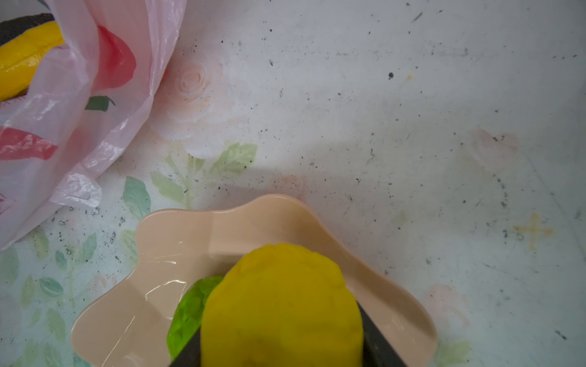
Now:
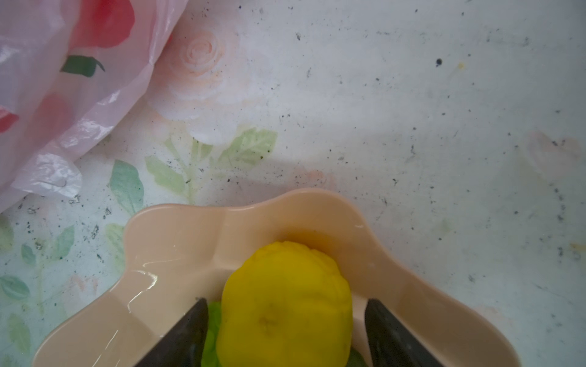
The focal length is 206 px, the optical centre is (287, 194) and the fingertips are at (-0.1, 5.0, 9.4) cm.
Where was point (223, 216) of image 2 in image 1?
[211, 218]
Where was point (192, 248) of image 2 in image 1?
[187, 244]
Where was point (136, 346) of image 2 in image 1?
[150, 327]
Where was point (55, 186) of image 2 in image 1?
[81, 199]
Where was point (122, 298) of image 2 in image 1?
[137, 286]
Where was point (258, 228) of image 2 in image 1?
[240, 226]
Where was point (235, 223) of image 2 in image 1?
[221, 223]
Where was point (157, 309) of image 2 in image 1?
[165, 295]
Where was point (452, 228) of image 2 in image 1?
[409, 218]
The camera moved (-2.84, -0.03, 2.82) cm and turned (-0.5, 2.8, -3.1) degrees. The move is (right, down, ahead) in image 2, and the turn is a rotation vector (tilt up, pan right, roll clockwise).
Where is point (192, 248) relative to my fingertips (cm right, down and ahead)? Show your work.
In image 1: (187, 244)
Lens distortion: small
With the camera's turn undone = (187, 244) rotated by (0.5, -2.8, 3.1) degrees = (172, 237)
Disparity in x = 172 − 192 = -20 px
Pixels from centre = 172 − 287 = -115 px
Depth = (focal length × move right − pixels from centre × move ahead) ÷ disparity = (206 × (-2.84) − (-115) × 2.82) ÷ (-20) = (-585.04 − (-324.3)) ÷ (-20) = -260.74 ÷ (-20) = 13.0 cm
Right of the camera ≈ -6.1 cm
Down from the camera ≈ 3.2 cm
From the fingertips = (right, down, depth) − fingertips = (-6.1, 3.2, 13.0) − (-0.1, 5.0, 9.4) = (-6.0, -1.8, 3.6) cm
Between the fingers? no
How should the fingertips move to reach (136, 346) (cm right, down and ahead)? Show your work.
In image 1: (150, 327)
Lens distortion: small
With the camera's turn undone = (150, 327) rotated by (0.5, -2.8, 3.1) degrees = (129, 321)
Disparity in y = 321 − 346 = -25 px
Pixels from centre = 321 − 194 = 127 px
Depth = (focal length × move down − pixels from centre × move ahead) ÷ disparity = (206 × (-0.03) − 127 × 2.82) ÷ (-25) = (-6.18 − 358.14) ÷ (-25) = -364.32 ÷ (-25) = 14.6 cm
Right of the camera ≈ -10.7 cm
Down from the camera ≈ 10.1 cm
From the fingertips = (right, down, depth) − fingertips = (-10.7, 10.1, 14.6) − (-0.1, 5.0, 9.4) = (-10.6, 5.1, 5.2) cm
Between the fingers? no
